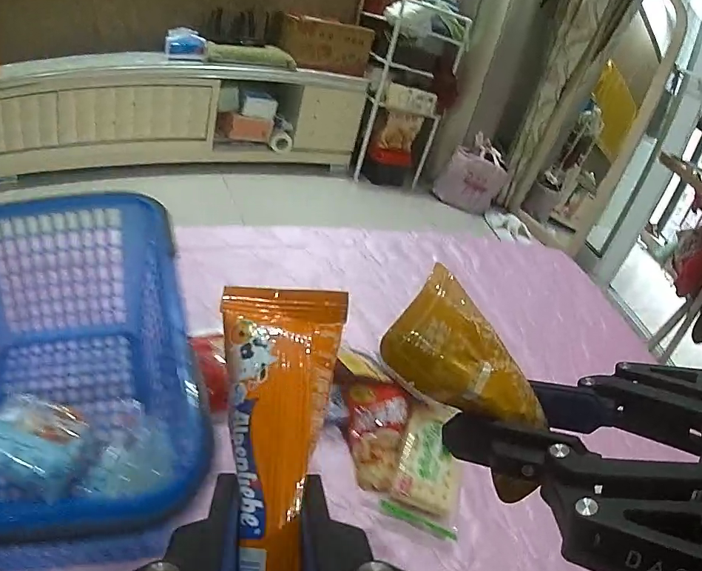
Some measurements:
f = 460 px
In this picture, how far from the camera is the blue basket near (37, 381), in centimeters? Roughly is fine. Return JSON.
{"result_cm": 30}
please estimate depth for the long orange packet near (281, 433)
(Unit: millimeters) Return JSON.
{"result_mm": 104}
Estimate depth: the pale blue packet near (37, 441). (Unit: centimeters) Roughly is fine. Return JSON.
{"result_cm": 22}
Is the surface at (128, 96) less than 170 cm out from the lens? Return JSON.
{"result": true}
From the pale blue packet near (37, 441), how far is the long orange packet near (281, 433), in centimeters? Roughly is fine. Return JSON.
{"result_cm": 22}
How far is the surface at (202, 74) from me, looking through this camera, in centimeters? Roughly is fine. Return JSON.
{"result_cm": 139}
